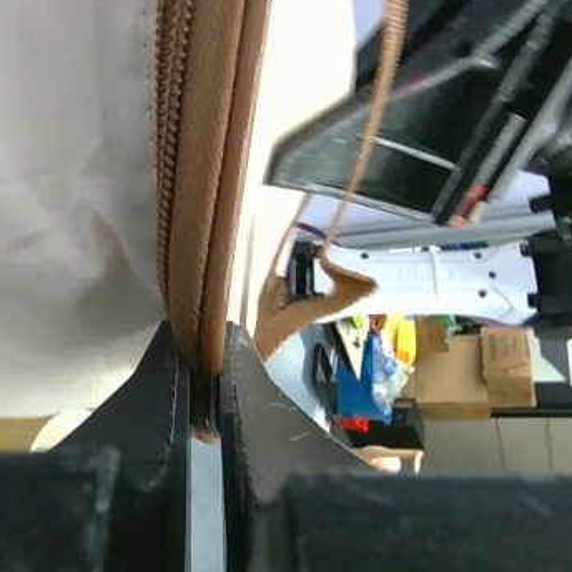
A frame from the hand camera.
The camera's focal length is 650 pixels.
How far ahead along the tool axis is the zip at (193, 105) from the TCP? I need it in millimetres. 12 millimetres
